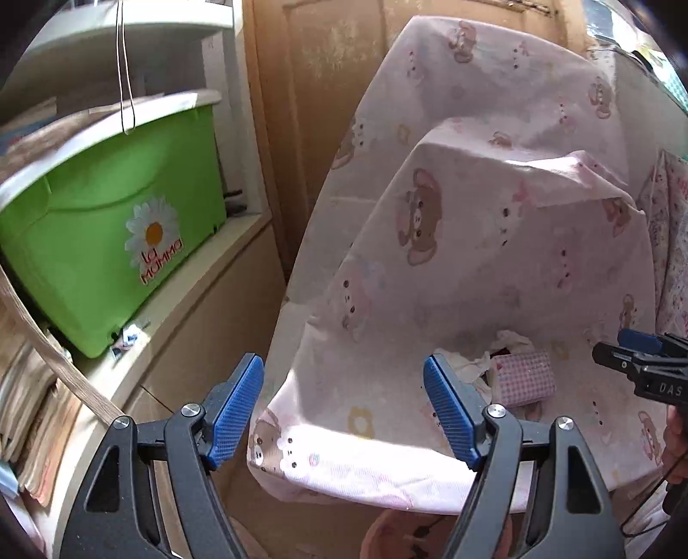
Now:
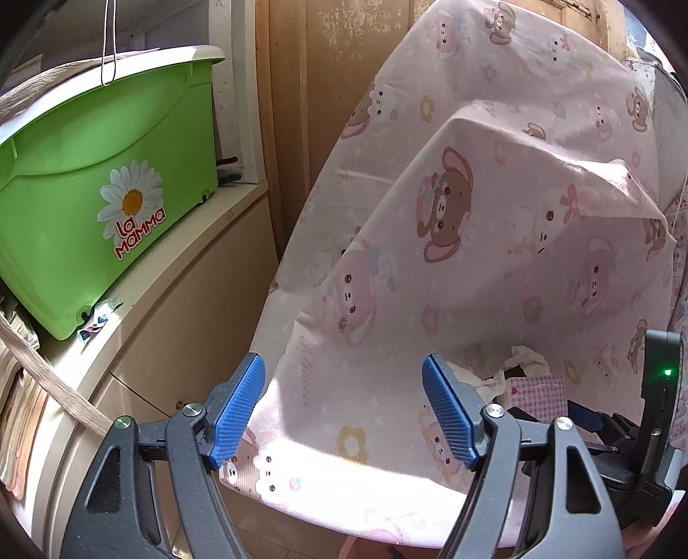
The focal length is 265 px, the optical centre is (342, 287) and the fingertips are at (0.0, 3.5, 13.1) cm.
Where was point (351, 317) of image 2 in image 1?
[352, 317]
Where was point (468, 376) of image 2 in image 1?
[456, 358]
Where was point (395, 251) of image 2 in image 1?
[383, 259]
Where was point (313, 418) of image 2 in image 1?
[326, 402]
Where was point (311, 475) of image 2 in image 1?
[327, 451]
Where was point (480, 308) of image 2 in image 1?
[462, 300]
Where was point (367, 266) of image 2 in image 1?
[361, 274]
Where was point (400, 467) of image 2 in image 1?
[403, 440]
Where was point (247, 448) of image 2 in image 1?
[271, 431]
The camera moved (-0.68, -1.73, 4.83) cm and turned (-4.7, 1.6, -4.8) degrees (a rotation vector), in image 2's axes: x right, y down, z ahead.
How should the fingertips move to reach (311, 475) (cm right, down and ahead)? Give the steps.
In image 1: (327, 451)
Lens distortion: too large to triangulate
Estimated depth: about 16.2 cm
Right of the camera: about -2.3 cm
Down from the camera: about 14.2 cm
From the fingertips = (right, down, depth) - fingertips = (-2.3, 14.2, 16.2) - (0.0, 3.5, 13.1) = (-2.3, 10.7, 3.1) cm
Between the fingers? no
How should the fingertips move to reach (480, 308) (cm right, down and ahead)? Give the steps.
In image 1: (462, 300)
Lens distortion: too large to triangulate
Estimated depth: about 23.0 cm
Right of the camera: about 13.3 cm
Down from the camera: about 2.1 cm
From the fingertips = (right, down, depth) - fingertips = (13.3, 2.1, 23.0) - (0.0, 3.5, 13.1) = (13.3, -1.4, 9.9) cm
Between the fingers? no
